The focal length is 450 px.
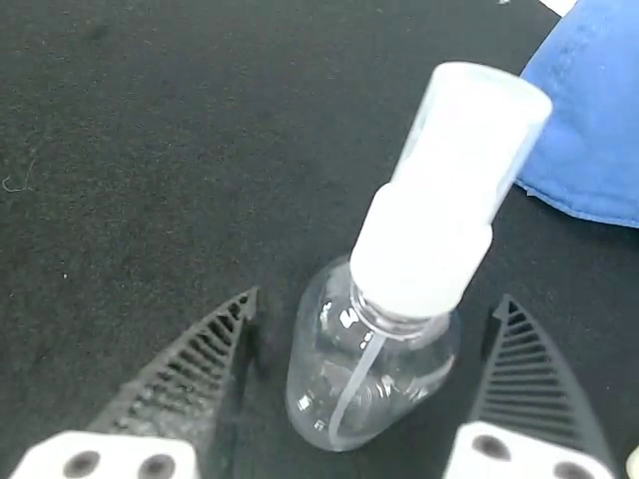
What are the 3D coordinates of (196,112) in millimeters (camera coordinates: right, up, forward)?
(-65, 67, 251)

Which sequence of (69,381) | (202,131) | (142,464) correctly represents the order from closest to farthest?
(142,464) → (69,381) → (202,131)

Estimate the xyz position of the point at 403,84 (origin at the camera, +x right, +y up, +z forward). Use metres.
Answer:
(0.054, 0.090, 0.273)

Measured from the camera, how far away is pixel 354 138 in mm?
249

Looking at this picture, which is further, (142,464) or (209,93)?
(209,93)

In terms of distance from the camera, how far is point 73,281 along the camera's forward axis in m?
0.197

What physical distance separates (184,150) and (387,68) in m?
0.134

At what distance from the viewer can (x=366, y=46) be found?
0.947ft

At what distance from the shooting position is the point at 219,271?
20.4 centimetres

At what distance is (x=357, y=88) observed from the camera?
26.9 centimetres

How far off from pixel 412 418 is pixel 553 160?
5.15 inches

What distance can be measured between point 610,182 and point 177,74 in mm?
229

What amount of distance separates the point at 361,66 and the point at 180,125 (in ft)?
0.380

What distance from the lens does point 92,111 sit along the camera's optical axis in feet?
0.805

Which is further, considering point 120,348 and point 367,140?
point 367,140

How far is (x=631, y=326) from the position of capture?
7.95 inches

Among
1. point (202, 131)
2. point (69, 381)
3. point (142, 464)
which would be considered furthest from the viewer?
point (202, 131)

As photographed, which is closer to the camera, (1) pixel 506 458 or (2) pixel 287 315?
(1) pixel 506 458

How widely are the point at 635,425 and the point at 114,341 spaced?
213mm

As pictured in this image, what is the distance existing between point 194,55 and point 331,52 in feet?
0.275

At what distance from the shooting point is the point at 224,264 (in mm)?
206

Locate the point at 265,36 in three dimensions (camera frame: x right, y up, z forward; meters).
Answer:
(-0.031, 0.124, 0.286)

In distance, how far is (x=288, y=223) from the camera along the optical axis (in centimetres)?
21.9
